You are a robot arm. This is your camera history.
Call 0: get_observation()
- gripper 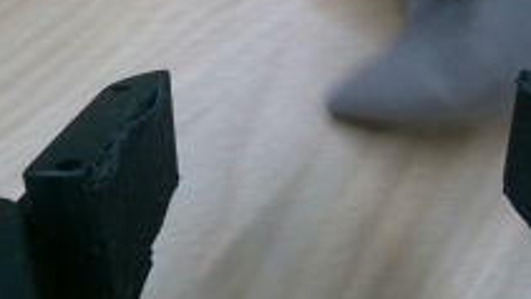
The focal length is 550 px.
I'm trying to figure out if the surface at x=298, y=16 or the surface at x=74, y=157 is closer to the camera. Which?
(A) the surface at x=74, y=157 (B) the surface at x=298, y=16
A
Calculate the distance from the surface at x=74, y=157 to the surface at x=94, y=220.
0.009m
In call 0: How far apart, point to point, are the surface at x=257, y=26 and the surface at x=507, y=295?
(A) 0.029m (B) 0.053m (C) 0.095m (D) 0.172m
C
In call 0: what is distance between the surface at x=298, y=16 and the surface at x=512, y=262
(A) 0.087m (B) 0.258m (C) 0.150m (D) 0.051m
A
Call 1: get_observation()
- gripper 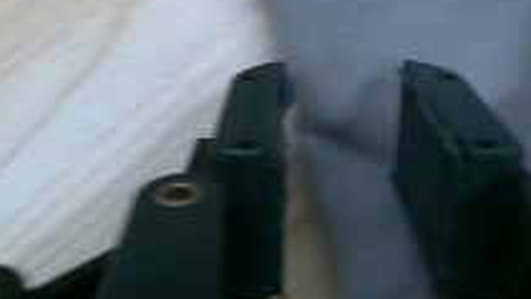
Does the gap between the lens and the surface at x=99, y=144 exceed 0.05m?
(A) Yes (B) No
A
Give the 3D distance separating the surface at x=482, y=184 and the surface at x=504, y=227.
0.008m
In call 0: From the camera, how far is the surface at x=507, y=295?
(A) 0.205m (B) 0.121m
B
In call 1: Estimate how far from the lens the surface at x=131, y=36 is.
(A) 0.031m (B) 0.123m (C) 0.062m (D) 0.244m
B
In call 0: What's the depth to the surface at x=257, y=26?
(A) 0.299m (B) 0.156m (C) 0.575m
B
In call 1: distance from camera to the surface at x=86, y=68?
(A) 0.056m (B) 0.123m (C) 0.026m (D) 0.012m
B
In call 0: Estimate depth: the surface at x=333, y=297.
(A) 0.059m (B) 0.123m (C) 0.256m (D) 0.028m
B
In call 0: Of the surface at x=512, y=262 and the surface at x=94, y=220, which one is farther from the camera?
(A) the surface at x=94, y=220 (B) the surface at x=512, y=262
B
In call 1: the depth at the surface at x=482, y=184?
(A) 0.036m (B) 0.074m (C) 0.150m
B
